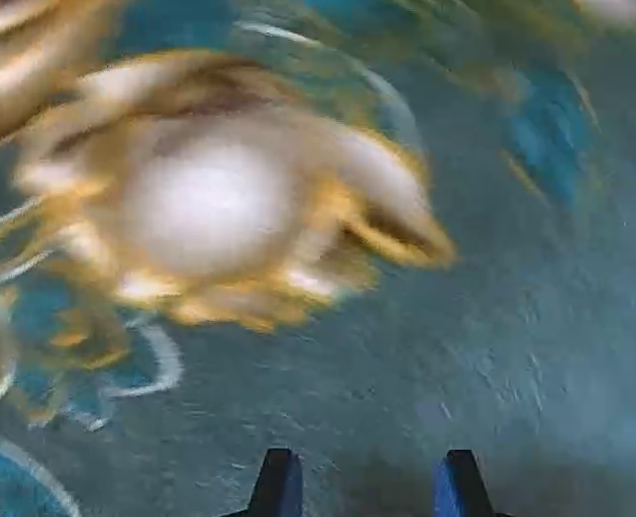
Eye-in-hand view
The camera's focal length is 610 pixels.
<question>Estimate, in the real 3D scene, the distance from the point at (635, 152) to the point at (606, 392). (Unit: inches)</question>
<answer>approx. 3.0 inches</answer>
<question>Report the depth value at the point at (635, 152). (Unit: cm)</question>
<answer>approx. 17.4 centimetres</answer>
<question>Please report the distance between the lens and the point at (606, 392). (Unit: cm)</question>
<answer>approx. 16.6 centimetres</answer>
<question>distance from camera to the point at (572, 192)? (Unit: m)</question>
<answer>approx. 0.172 metres</answer>
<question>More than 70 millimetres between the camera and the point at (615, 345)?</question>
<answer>yep</answer>
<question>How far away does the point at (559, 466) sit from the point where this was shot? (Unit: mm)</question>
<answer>approx. 161 millimetres</answer>
